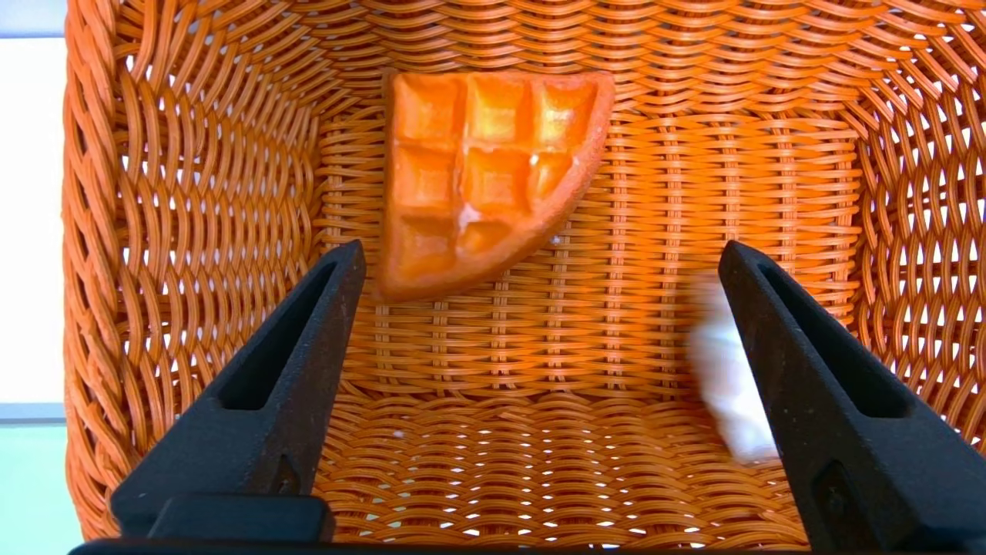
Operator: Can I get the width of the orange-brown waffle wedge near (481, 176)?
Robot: 6.9 cm
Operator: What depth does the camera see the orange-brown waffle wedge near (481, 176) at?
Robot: 17.0 cm
